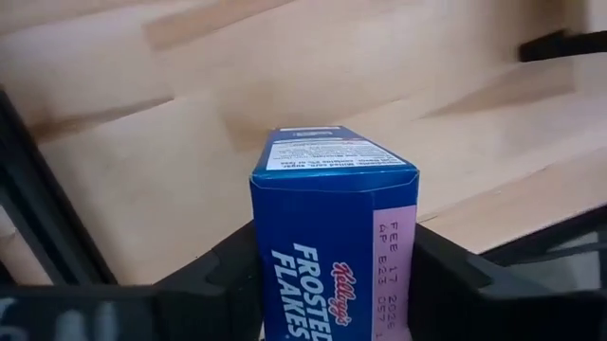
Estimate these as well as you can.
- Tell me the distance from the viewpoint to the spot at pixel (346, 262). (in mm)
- 77 mm
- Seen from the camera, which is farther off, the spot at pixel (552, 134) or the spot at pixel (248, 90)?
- The spot at pixel (552, 134)
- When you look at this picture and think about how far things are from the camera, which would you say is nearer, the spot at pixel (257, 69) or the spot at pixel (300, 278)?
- The spot at pixel (300, 278)
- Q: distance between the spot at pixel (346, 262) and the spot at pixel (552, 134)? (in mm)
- 249 mm
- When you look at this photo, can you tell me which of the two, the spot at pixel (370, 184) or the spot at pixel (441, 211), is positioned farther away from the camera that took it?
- The spot at pixel (441, 211)
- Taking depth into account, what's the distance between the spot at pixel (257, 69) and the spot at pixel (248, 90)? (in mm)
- 14 mm
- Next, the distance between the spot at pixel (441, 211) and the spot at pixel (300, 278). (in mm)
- 196 mm
